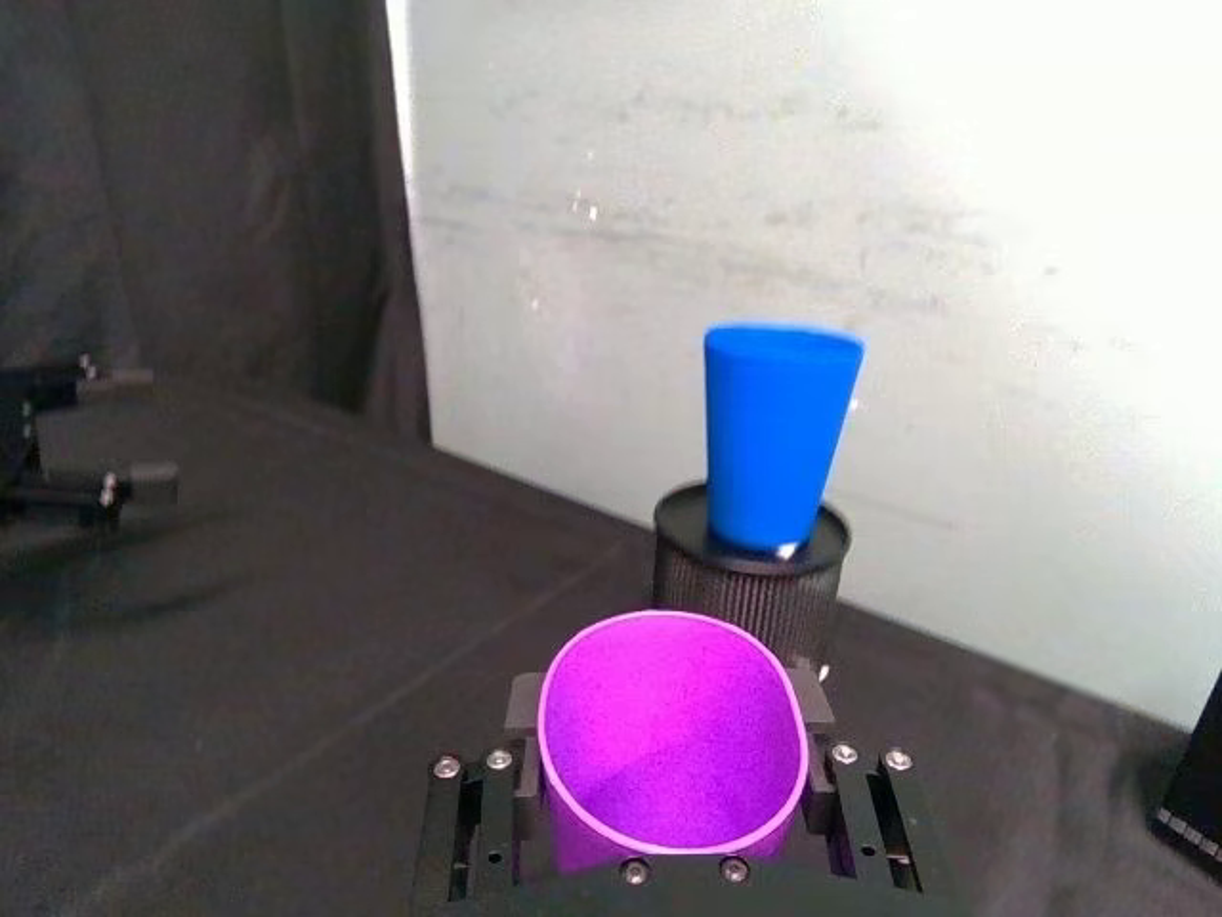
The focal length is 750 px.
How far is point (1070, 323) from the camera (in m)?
0.573
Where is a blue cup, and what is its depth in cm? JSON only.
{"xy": [778, 381], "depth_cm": 27.6}
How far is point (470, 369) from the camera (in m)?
1.035
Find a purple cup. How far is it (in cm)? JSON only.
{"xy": [673, 734], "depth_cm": 17.0}
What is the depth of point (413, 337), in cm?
106.3
